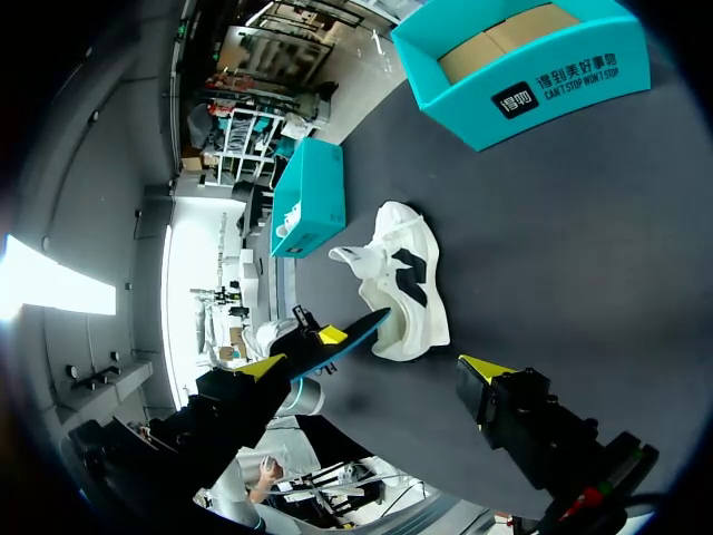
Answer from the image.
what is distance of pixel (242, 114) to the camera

approximately 2420 mm

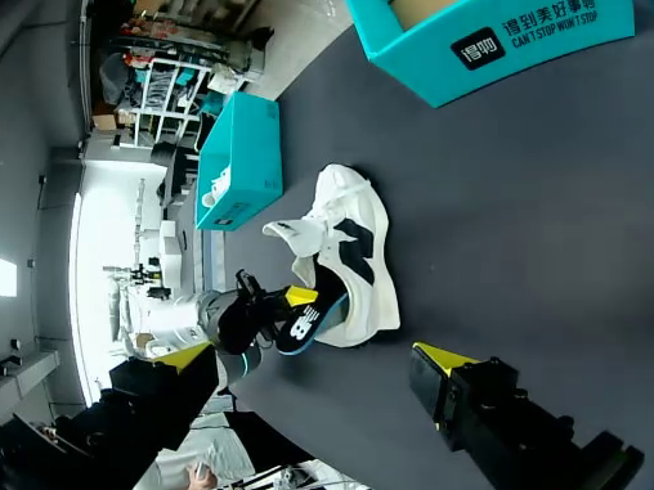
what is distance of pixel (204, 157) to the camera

approximately 884 mm

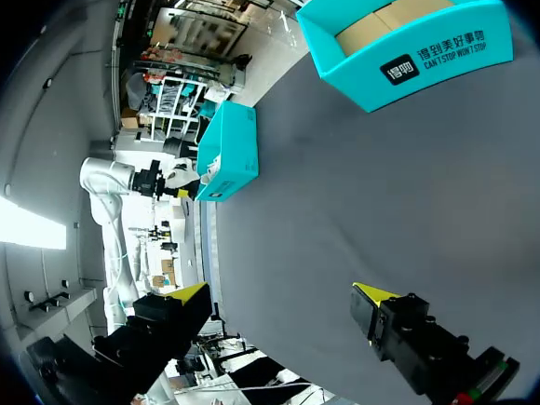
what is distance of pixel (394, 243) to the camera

approximately 272 mm

